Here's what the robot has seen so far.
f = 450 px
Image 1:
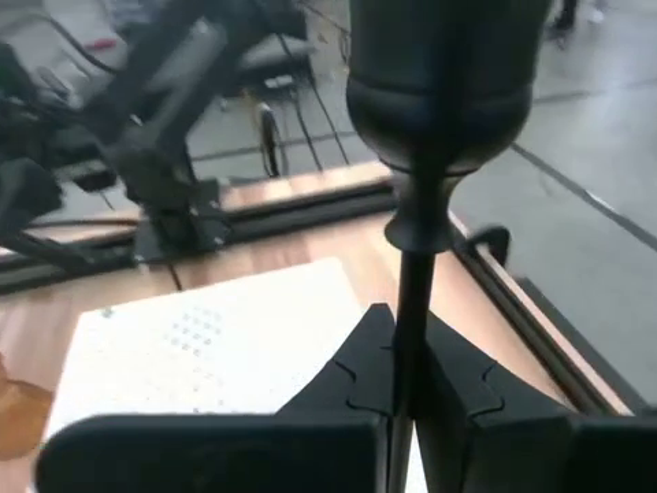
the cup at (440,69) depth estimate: 2.5 inches
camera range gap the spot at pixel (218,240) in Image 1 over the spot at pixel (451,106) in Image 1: 22.6 inches
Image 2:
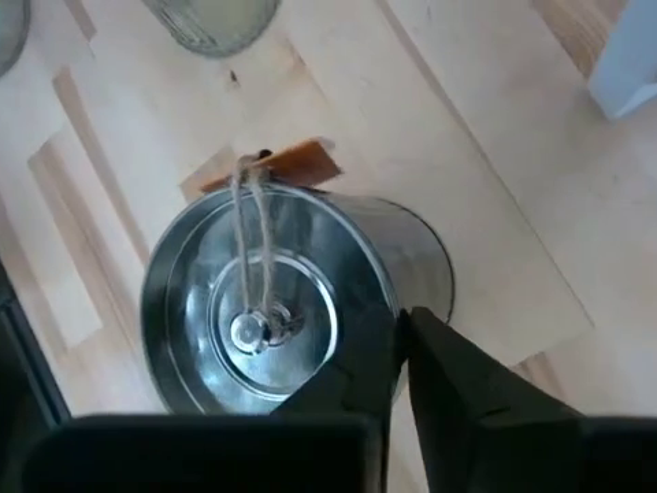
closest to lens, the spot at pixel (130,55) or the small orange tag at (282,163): The small orange tag at (282,163)
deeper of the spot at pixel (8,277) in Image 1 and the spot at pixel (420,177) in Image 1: The spot at pixel (8,277) in Image 1
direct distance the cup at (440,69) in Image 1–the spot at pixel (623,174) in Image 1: 105.0 inches
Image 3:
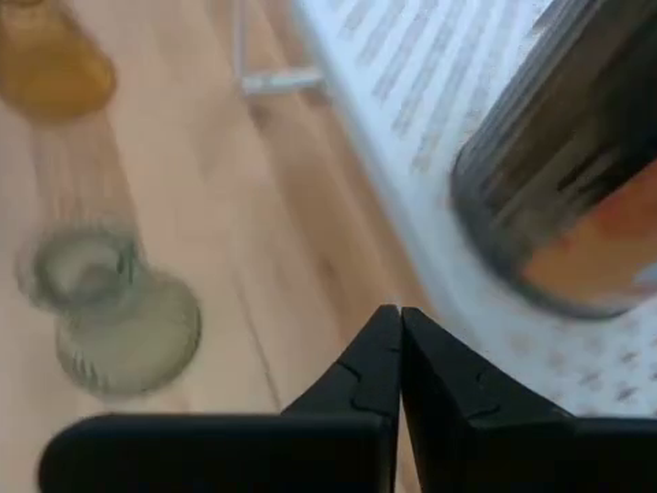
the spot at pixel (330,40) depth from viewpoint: 6.4 inches
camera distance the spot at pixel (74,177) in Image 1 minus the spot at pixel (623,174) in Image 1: -68.8 inches
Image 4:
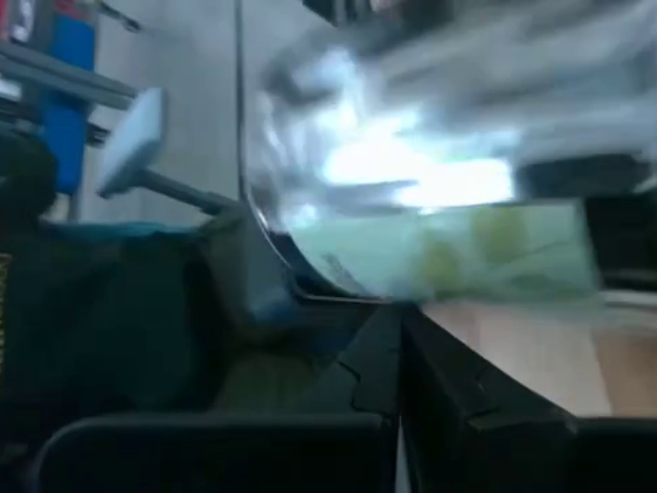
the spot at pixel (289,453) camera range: 1.4 inches
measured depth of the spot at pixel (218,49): 93.8 inches
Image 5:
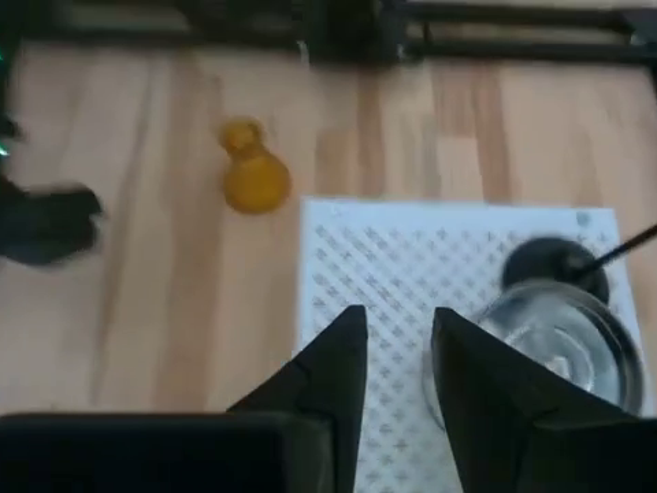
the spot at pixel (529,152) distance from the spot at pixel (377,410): 13.5 inches
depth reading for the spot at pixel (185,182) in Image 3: 11.2 inches
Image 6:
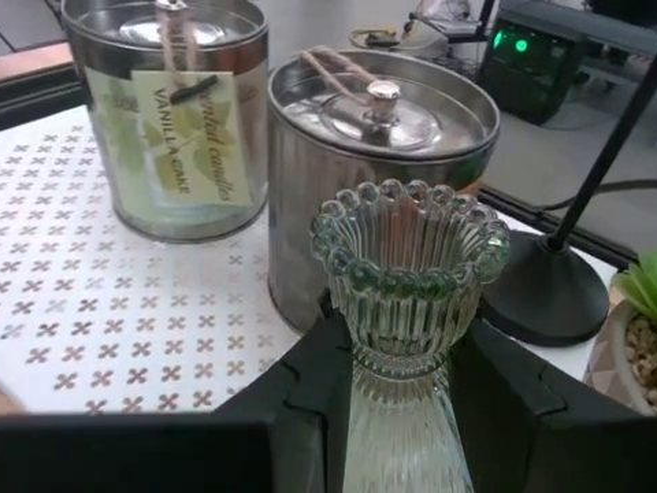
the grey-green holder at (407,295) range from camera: 3.2 inches
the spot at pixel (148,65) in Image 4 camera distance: 126.0 inches
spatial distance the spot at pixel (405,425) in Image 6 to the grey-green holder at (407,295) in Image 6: 1.4 inches
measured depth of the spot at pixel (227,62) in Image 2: 8.6 inches
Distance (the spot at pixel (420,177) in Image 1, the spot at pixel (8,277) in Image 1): 28.2 inches
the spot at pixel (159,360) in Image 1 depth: 12.8 inches
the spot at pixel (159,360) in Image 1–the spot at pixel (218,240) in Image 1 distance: 12.9 inches
